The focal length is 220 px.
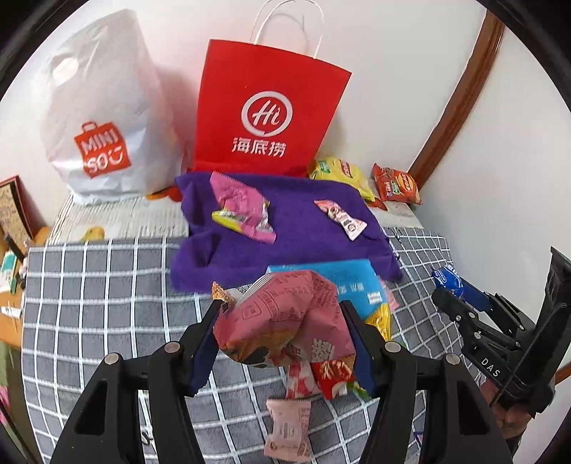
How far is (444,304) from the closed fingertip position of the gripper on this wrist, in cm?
15.1

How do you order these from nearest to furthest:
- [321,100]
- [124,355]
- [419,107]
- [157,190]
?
[124,355] < [321,100] < [157,190] < [419,107]

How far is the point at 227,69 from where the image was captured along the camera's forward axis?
0.230 metres

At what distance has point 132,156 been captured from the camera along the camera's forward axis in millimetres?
253

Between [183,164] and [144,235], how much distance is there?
161 millimetres

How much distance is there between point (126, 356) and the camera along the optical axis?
0.179 m

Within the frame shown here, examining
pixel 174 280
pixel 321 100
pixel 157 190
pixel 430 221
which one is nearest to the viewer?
pixel 174 280

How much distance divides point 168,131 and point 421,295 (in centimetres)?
54.0

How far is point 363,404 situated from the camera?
212 mm

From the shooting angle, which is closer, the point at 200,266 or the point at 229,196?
the point at 200,266

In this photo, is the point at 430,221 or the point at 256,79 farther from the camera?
the point at 430,221

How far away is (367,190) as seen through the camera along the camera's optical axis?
50.8 centimetres

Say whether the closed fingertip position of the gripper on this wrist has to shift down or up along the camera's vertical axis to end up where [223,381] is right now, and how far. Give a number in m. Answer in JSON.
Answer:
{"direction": "down", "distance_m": 0.113}

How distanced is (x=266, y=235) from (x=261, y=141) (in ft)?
0.553

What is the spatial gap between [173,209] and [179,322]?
19.6cm

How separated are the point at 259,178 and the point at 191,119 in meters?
0.190

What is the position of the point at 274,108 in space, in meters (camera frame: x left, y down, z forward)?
(0.012, -0.226, 0.305)

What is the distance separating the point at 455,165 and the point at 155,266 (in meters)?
0.830

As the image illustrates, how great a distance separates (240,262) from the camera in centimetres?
30.0

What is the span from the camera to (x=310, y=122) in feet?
1.101

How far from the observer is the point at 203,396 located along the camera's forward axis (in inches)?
7.29

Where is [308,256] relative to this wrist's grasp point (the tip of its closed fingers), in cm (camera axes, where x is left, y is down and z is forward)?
(-4.3, -2.0, 21.4)

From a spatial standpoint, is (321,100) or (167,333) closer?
(167,333)

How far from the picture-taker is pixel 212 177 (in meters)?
0.309

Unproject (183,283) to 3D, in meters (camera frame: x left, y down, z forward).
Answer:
(0.119, 0.044, 0.247)

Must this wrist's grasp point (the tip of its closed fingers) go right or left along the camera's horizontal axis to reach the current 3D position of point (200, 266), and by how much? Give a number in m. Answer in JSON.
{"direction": "left", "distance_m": 0.097}

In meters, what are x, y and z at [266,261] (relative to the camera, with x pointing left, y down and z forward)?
(0.021, 0.020, 0.313)
